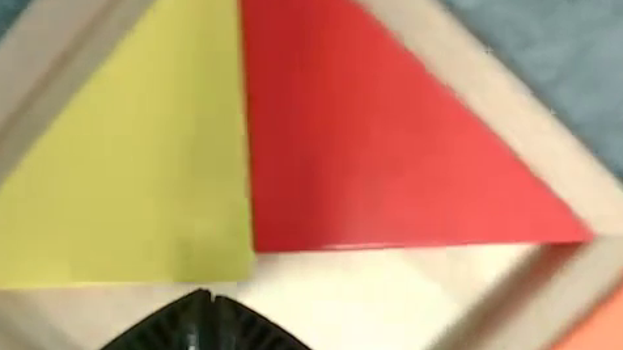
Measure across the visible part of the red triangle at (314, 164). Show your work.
Actual size ≈ 4.4 cm
Opposite edges: (254, 228), (416, 59)
Apparent size = √((416 - 254)² + (228 - 59)²) = 234 px
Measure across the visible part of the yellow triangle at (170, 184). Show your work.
Actual size ≈ 4.6 cm
Opposite edges: (71, 101), (252, 254)
Apparent size = √((252 - 71)² + (254 - 101)²) = 237 px
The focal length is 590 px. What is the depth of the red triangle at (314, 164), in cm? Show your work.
Depth = focal length × actual size / apparent size = 590 × 4.4 / 234 = 11.1 cm
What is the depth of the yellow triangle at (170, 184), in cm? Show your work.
Depth = focal length × actual size / apparent size = 590 × 4.6 / 237 = 11.5 cm
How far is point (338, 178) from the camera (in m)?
0.114
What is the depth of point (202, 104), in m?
0.112
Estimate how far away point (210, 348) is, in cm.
11.2
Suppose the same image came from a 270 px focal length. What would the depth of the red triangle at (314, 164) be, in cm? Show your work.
Depth = focal length × actual size / apparent size = 270 × 4.4 / 234 = 5.1 cm
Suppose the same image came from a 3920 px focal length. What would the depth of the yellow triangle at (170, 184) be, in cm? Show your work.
Depth = focal length × actual size / apparent size = 3920 × 4.6 / 237 = 76.1 cm
